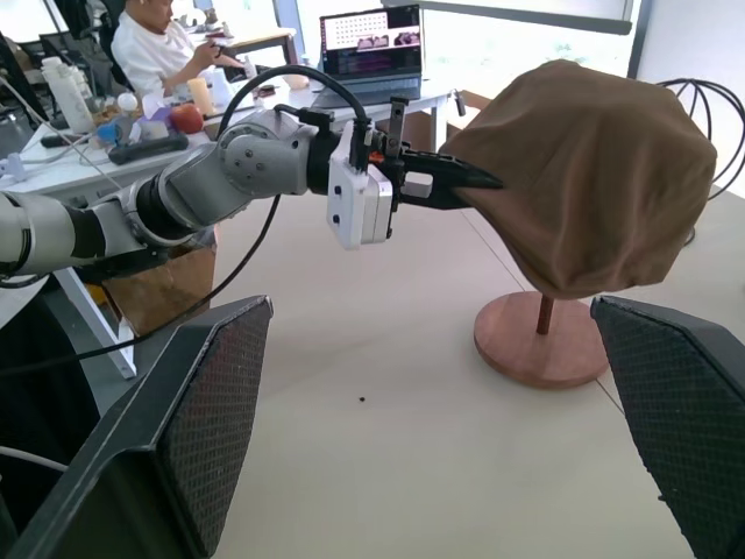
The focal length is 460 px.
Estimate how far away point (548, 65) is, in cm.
37.3
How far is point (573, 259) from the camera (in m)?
0.35
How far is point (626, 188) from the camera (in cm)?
32.4
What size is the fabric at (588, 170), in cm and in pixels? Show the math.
Physical size ≈ 19.5 cm
Edges: (514, 82), (669, 268)
Size in pixels = sqrt((669 - 514)^2 + (268 - 82)^2) = 242 px
